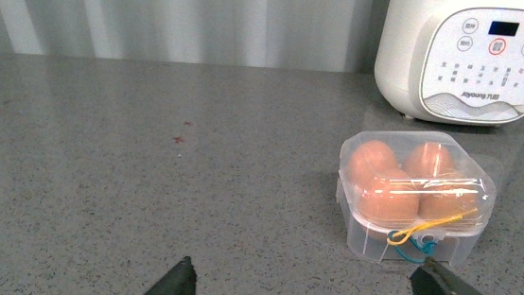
In the real world, how wide is the egg @ column 388, row 201? A rough figure will do.
=> 4 cm
In three-dimensional space, how far apart are the egg @ column 388, row 201 and the box @ column 403, row 180? A rough figure will do.
=> 2 cm
